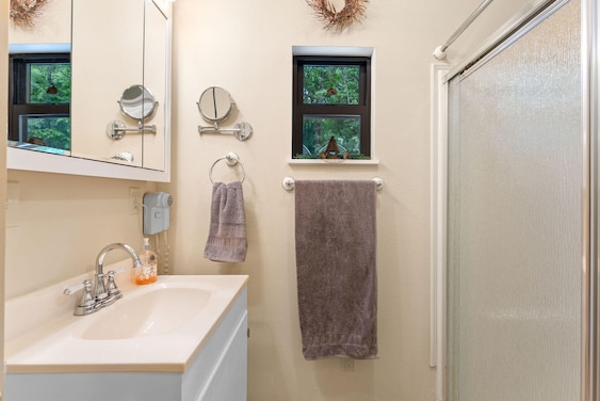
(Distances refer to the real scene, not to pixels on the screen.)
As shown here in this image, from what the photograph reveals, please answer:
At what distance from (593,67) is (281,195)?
111 centimetres

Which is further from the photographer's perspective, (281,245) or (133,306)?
(281,245)

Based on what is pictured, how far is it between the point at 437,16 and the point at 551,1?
2.53 feet

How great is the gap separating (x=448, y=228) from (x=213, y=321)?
106 cm

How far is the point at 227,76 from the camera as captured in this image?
1379 millimetres

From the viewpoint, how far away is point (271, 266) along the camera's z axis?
1.41 m

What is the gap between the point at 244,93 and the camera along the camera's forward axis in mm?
1380

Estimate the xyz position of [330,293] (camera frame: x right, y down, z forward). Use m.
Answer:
(0.14, 0.42, 1.34)

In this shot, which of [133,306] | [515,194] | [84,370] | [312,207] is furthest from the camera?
[312,207]

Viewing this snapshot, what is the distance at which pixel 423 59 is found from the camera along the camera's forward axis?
1339mm

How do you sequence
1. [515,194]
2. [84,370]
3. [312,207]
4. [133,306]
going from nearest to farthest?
1. [84,370]
2. [515,194]
3. [133,306]
4. [312,207]

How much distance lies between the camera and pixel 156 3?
4.08ft

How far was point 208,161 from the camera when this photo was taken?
1401 millimetres

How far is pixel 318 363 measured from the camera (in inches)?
55.5

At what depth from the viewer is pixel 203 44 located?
1.38m

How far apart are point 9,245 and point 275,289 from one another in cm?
94

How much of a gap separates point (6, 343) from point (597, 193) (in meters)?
1.36

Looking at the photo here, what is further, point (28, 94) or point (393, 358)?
point (393, 358)

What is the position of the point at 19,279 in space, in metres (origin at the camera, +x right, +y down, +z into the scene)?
(-0.71, 0.20, 0.80)

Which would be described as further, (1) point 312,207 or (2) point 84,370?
(1) point 312,207

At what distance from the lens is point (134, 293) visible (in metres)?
1.10

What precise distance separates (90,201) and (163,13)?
872 mm

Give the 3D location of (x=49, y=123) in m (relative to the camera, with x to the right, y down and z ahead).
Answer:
(-0.65, -0.20, 0.80)
